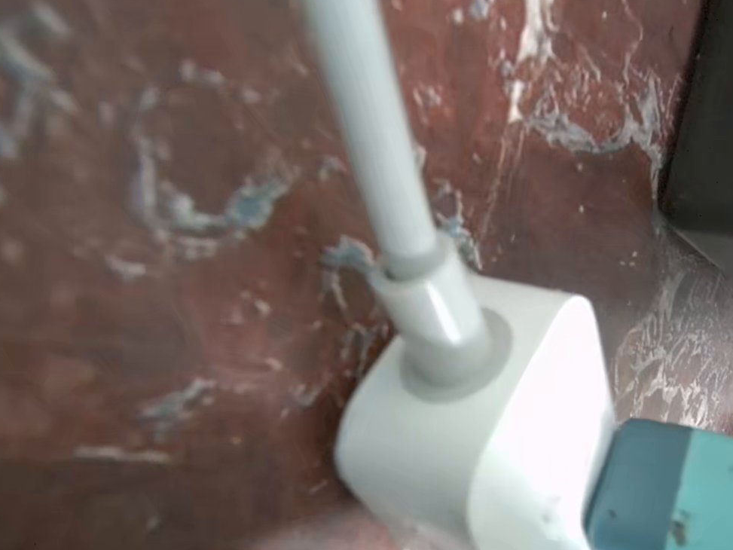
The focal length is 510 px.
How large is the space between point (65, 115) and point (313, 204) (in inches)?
1.06

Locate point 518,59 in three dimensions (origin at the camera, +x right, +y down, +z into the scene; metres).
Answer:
(0.029, -0.037, 0.095)

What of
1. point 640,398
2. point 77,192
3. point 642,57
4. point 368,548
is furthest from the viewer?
point 640,398

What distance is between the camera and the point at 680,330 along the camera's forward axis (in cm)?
18.1

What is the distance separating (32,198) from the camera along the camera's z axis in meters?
0.056

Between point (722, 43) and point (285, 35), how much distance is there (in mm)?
133

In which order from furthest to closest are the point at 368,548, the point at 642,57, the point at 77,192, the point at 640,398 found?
the point at 640,398 → the point at 642,57 → the point at 368,548 → the point at 77,192

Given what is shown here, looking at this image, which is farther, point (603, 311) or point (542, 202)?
point (603, 311)

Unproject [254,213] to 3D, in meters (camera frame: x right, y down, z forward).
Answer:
(-0.013, -0.007, 0.069)

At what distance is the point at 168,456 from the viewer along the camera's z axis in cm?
6.6

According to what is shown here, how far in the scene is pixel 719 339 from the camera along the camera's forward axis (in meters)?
0.223

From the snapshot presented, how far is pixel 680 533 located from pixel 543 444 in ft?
0.095

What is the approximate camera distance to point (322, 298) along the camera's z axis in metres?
0.076

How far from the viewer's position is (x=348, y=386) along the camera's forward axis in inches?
3.21

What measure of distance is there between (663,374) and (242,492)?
0.169 metres

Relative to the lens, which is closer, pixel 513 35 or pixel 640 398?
pixel 513 35

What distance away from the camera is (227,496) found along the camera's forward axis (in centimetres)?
7.2

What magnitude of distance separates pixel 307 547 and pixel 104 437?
3.6 cm

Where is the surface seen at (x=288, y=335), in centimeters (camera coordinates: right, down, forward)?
(-1.0, 0.8, 7.4)

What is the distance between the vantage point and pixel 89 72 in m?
0.057

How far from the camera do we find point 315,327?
7.6 centimetres

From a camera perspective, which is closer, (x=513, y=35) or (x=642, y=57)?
(x=513, y=35)
